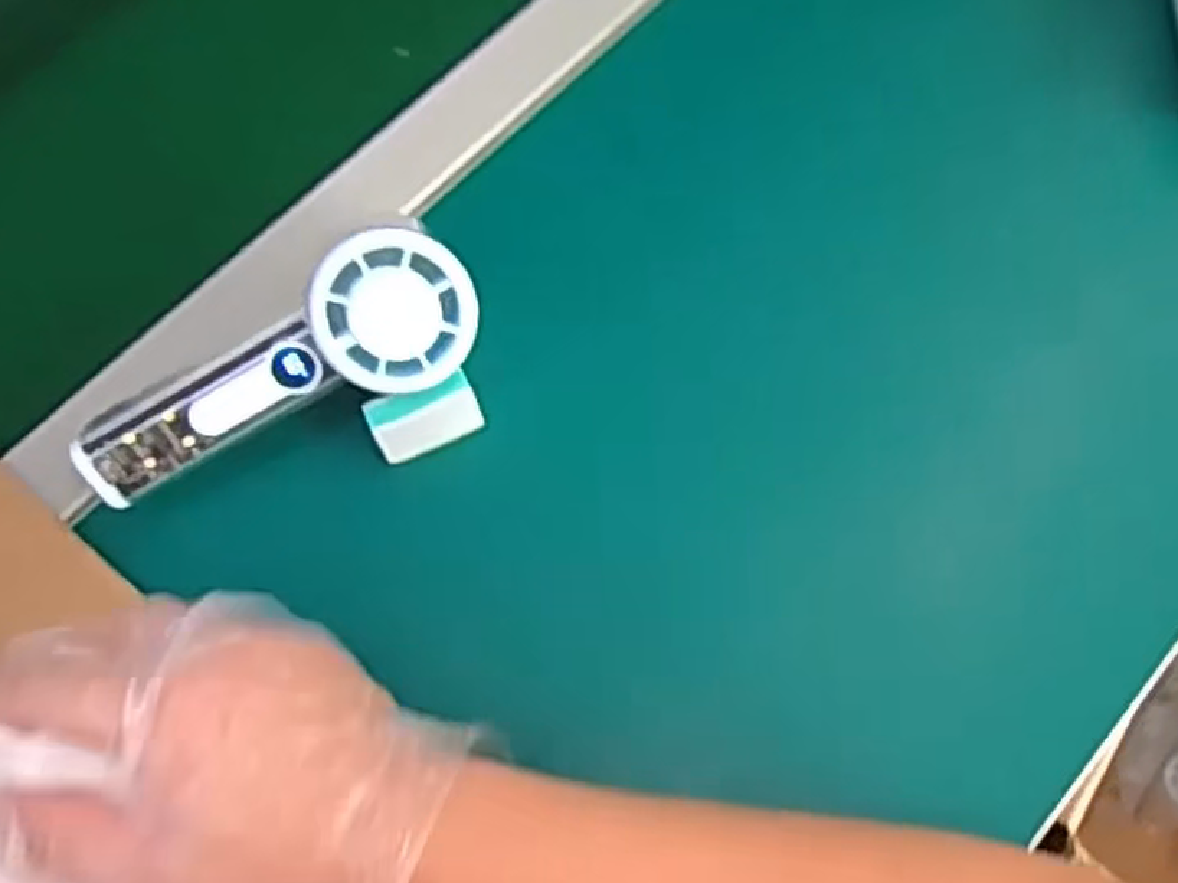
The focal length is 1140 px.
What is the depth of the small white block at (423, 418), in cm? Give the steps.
Endpoints: (371, 438), (477, 397)
Real size ≈ 4.4 cm
Size in pixels = √((477 - 371)² + (438 - 397)²) = 114 px
Distance = focal length × real size / size in pixels = 1140 × 4.4 / 114 = 44.0 cm
